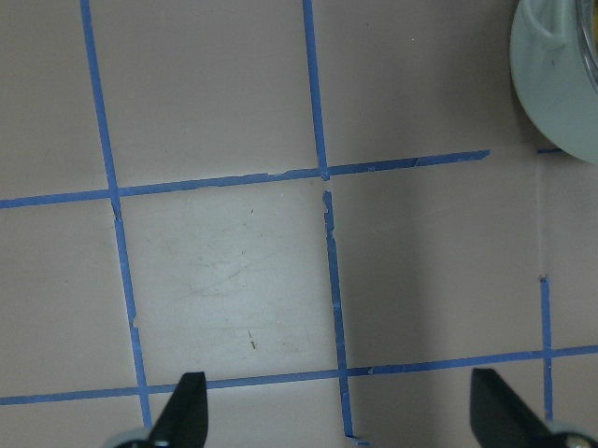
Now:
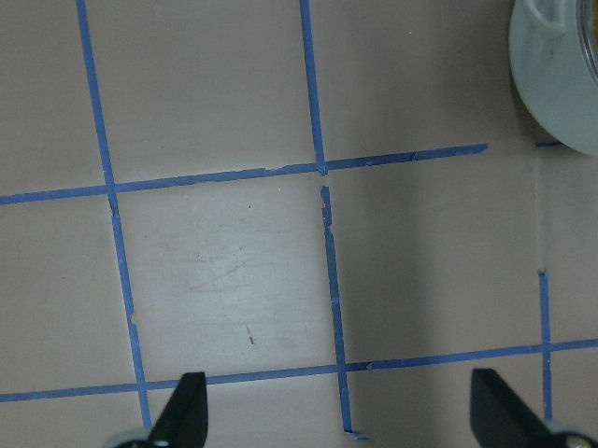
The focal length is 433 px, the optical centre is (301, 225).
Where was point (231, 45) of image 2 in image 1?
[234, 51]
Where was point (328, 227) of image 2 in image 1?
[330, 232]
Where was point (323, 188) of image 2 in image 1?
[326, 193]
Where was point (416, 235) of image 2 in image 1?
[417, 241]
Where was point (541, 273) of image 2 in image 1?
[542, 280]
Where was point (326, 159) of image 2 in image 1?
[328, 164]
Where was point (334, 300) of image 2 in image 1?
[335, 304]
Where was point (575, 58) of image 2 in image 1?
[576, 67]
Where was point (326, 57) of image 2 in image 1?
[329, 63]
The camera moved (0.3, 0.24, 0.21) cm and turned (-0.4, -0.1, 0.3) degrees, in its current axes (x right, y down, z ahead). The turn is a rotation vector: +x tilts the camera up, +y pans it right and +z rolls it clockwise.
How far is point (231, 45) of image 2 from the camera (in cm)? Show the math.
Same point in image 1: (234, 51)
Lens distortion: small
Corrected for the turn = (234, 51) rotated by (0.4, 0.1, -0.3) degrees = (234, 48)
Shift in x = 234 − 231 = 3 px, too small to triangulate
Depth by eye ≈ 46.1 cm
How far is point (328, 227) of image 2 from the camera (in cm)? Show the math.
Same point in image 1: (330, 232)
Lens distortion: small
Corrected for the turn = (330, 232) rotated by (0.4, 0.1, -0.3) degrees = (331, 229)
Shift in x = 331 − 328 = 3 px, too small to triangulate
Depth by eye ≈ 48.5 cm
